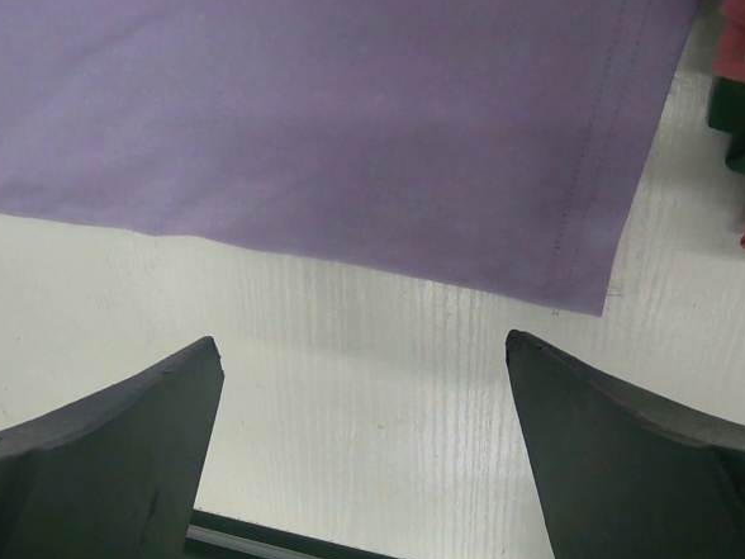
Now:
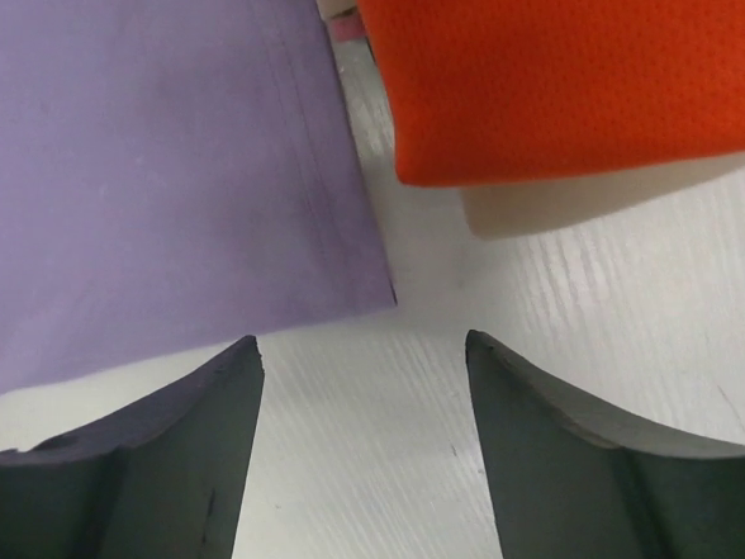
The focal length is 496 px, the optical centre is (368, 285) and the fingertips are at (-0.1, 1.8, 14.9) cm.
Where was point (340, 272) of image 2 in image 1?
[565, 267]
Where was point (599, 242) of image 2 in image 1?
out of view
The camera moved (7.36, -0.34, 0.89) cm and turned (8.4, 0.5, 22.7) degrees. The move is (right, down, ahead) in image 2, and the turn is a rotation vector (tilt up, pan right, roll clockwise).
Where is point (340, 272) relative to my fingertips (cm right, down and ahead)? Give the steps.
In image 1: (565, 267)
Lens distortion: small
Without the rotation = (565, 267) rotated by (-8.4, -0.5, -22.7) degrees = (551, 265)
Parallax in x = 551 - 340 = 211 px
Pixels from centre = 551 - 368 = 183 px
Depth = (focal length · move right - pixels from centre · move ahead) / parallax = (496 · 7.36 - 183 · 0.89) / 211 = (3650.56 - 162.87) / 211 = 3487.69 / 211 = 16.5 cm
Right of the camera = (x - centre x) · depth / focal length = (340 - 368) · 16.5 / 496 = -0.9 cm
Down from the camera = (y - centre y) · depth / focal length = (272 - 285) · 16.5 / 496 = -0.4 cm
Offset = (right, down, depth) - fingertips = (-0.9, -0.4, 16.5) - (-0.1, 1.8, 14.9) = (-0.8, -2.2, 1.6) cm
Between the fingers? no
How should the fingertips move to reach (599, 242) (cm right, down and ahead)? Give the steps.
In image 1: out of view, so can't triangulate
Depth ≈ 15.2 cm
Right of the camera = (x - centre x) · depth / focal length = (599 - 368) · 15.2 / 496 = 7.1 cm
Down from the camera = (y - centre y) · depth / focal length = (242 - 285) · 15.2 / 496 = -1.3 cm
Offset = (right, down, depth) - fingertips = (7.1, -1.3, 15.2) - (-0.1, 1.8, 14.9) = (7.2, -3.1, 0.3) cm
Between the fingers? no
